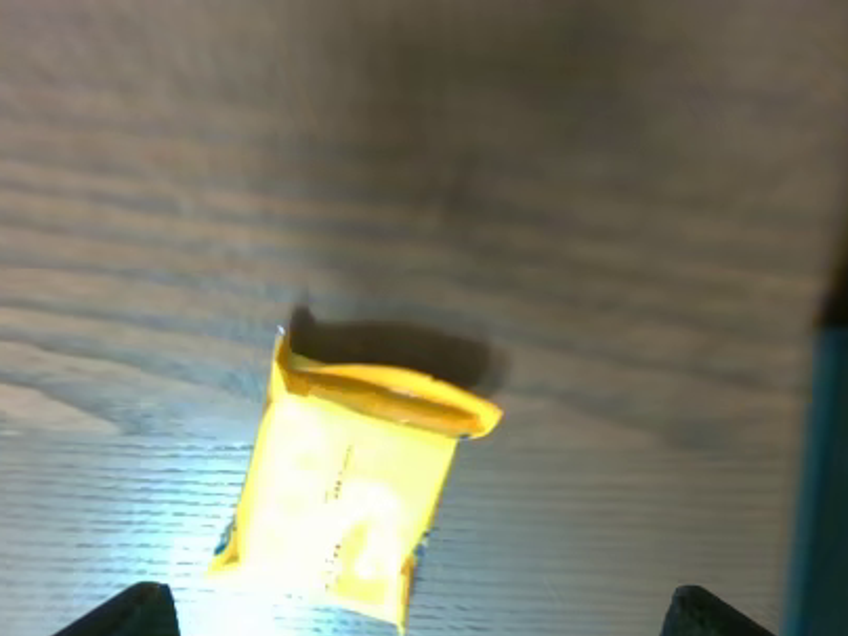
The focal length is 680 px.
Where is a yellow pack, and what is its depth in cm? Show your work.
Position in the image: (364, 422)
Opposite edges: (319, 597), (392, 367)
Size in the image = √((392 − 319)² + (597 − 367)²) = 241 px
True size ≈ 6.5 cm
Depth = focal length × true size ÷ size in the image = 680 × 6.5 ÷ 241 = 18.3 cm
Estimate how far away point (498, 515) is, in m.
0.207
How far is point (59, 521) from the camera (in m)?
0.201
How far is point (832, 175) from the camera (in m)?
0.195
